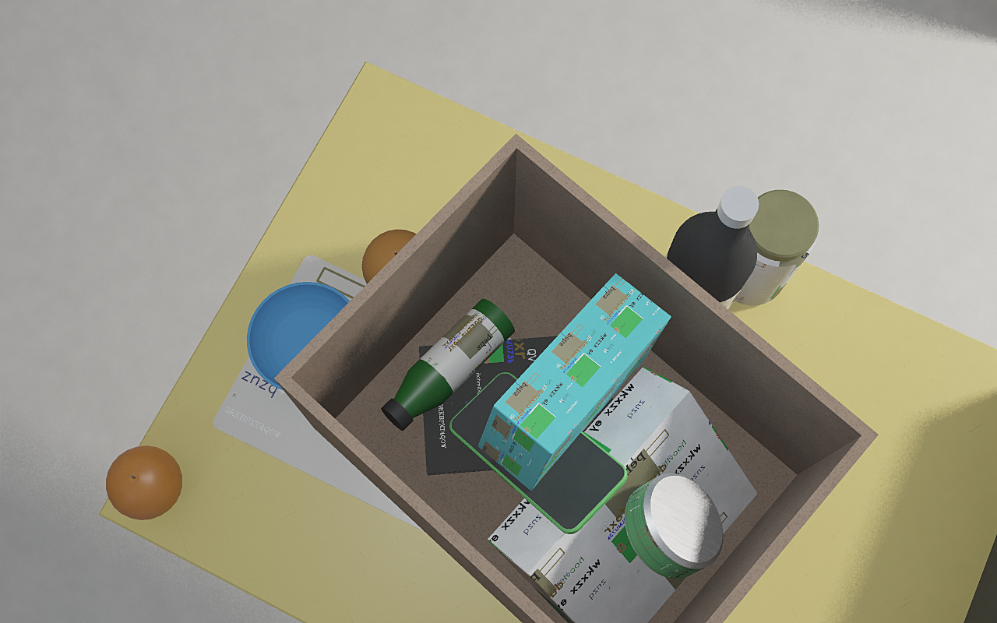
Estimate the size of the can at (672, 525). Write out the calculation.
Physical size ≈ 8.2 cm
Edges: (650, 480), (696, 571)
Size in the image = sqrt((696 - 650)^2 + (571 - 480)^2) = 102 px
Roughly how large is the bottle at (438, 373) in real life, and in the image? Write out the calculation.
Physical size ≈ 14.8 cm
Edges: (390, 420), (502, 311)
Size in the image = sqrt((502 - 390)^2 + (420 - 311)^2) = 156 px
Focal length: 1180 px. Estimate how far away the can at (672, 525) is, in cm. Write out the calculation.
Distance from the camera = focal length * physical size / size in the image = 1180 * 8.2 / 102 = 94.9 cm
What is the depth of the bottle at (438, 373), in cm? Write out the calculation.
Distance from the camera = focal length * physical size / size in the image = 1180 * 14.8 / 156 = 111.9 cm
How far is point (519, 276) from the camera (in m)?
1.231
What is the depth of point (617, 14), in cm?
204.2
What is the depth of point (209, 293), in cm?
189.9
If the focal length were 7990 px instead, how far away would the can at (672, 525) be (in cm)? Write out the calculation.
Distance from the camera = focal length * physical size / size in the image = 7990 * 8.2 / 102 = 642.3 cm
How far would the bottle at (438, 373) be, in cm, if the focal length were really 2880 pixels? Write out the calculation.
Distance from the camera = focal length * physical size / size in the image = 2880 * 14.8 / 156 = 273.2 cm
